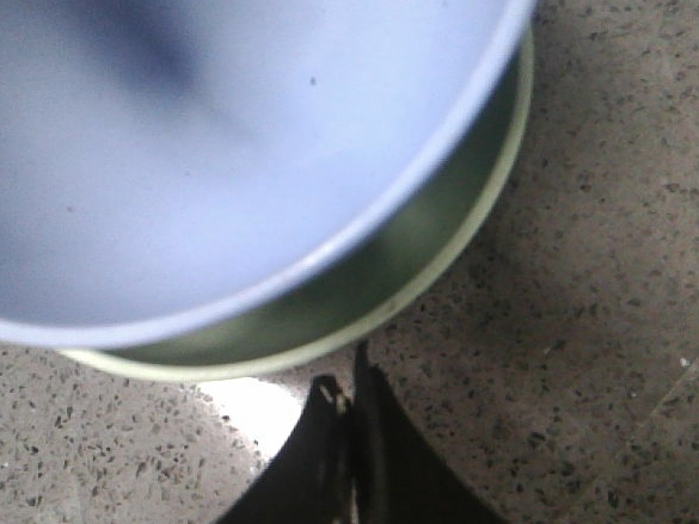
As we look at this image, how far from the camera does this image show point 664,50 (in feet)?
0.539

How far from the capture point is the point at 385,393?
103 mm

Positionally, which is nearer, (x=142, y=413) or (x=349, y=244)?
(x=349, y=244)

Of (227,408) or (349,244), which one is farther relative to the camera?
(227,408)

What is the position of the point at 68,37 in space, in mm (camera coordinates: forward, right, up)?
(144, -69, 55)

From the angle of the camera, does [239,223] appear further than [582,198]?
No

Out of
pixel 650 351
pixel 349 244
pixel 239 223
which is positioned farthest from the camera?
pixel 650 351

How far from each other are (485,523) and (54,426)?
0.457ft

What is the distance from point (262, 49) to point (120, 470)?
0.118m

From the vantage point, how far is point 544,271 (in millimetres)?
155

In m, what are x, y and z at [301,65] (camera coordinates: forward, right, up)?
(0.144, -0.012, 0.049)

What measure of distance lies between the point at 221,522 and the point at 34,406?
124 mm

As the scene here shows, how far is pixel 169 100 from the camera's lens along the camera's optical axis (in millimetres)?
149

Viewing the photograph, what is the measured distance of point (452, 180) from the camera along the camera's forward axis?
0.415 ft

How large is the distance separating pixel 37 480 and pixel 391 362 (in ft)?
0.337

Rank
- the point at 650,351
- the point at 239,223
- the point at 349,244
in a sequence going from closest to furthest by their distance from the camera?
1. the point at 349,244
2. the point at 239,223
3. the point at 650,351

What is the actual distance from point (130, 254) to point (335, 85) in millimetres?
61

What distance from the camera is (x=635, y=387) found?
0.146 metres

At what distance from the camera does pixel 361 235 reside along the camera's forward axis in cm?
9.0

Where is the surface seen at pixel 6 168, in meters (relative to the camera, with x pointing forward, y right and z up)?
(0.129, -0.075, 0.020)

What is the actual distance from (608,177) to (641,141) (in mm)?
13

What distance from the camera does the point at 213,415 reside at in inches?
6.24

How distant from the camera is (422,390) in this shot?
152 mm
